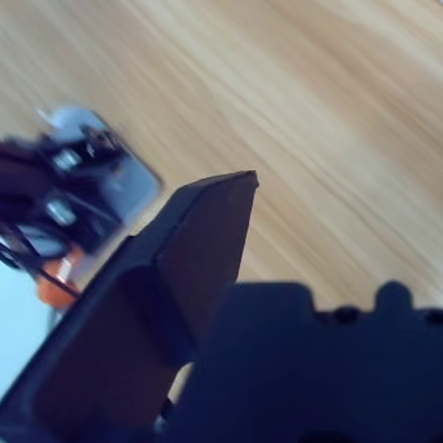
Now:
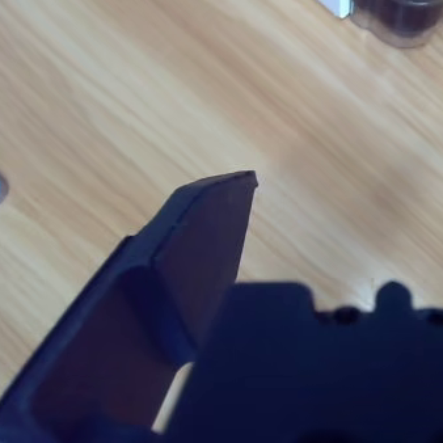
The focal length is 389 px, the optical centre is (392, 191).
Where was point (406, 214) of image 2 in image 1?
out of view
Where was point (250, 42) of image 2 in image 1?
[367, 43]
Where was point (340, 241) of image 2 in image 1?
out of view
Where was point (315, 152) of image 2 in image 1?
[431, 150]
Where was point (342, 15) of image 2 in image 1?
out of view
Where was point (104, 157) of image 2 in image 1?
[241, 159]
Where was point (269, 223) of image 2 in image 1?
[386, 222]
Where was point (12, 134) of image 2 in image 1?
[167, 140]
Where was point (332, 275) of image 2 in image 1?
out of view
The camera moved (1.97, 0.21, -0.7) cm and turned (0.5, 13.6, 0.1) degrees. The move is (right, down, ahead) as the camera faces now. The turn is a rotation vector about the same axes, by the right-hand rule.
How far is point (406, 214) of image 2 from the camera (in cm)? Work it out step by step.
In image 1: out of view, so can't triangulate
Estimated depth ≈ 31.8 cm
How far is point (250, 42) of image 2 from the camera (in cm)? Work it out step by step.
In image 1: (367, 43)
Lens distortion: small
Corrected for the turn = (367, 43) rotated by (-0.5, -13.6, -0.1) degrees = (271, 40)
Parallax in x = 271 - 250 = 21 px
Pixels from centre = 271 - 392 = -121 px
Depth = (focal length · move right - pixels from centre · move ahead) / parallax = (389 · 1.97 - (-121) · (-0.7)) / 21 = (766.33 - 84.7) / 21 = 681.63 / 21 = 32.5 cm
